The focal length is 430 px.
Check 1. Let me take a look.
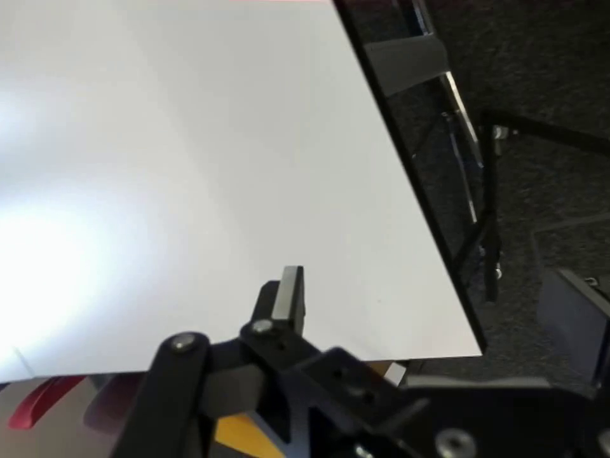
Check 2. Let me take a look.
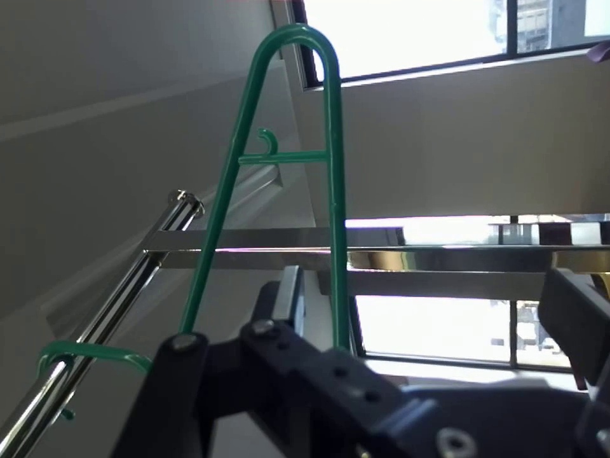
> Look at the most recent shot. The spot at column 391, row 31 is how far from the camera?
129.8 in
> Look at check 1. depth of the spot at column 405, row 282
20.9 in
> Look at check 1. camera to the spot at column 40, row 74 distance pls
29.6 in
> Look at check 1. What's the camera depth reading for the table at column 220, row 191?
25.3 in
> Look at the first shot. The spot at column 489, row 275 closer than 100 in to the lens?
yes
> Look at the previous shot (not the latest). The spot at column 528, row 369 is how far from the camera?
52.3 in
